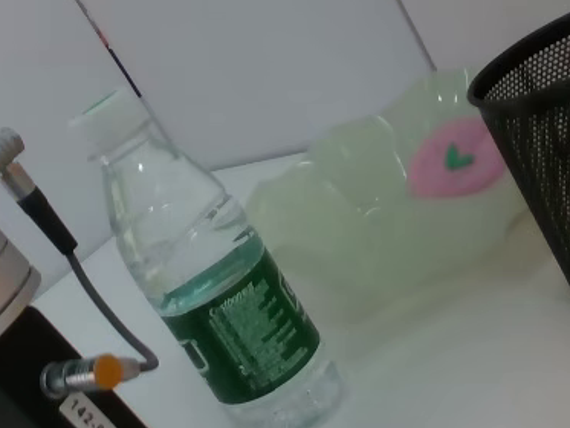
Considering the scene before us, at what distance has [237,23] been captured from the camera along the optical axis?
81.7 centimetres

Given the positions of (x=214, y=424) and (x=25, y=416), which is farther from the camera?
(x=214, y=424)

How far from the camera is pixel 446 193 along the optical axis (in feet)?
1.652

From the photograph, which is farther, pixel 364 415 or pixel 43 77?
pixel 43 77

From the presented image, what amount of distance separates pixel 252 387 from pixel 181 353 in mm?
182

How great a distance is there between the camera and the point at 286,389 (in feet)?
1.380

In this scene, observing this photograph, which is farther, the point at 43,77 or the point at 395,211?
the point at 43,77

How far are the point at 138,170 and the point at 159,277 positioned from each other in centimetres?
4.8

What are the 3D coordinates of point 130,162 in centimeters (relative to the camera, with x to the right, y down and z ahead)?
(-6.7, -2.3, 40.3)

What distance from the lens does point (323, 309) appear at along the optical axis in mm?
537

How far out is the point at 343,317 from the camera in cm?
51.6

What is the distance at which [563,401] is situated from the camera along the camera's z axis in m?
0.356

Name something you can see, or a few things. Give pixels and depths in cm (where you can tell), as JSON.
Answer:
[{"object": "pink peach", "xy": [451, 159], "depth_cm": 51.5}, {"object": "clear fruit plate", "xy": [364, 225]}]

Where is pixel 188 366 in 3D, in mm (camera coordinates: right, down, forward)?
(-60, 95, 569)

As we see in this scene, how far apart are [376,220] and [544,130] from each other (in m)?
0.242

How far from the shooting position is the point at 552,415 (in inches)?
13.85

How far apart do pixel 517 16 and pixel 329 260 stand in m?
0.206

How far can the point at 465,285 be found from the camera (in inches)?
18.73
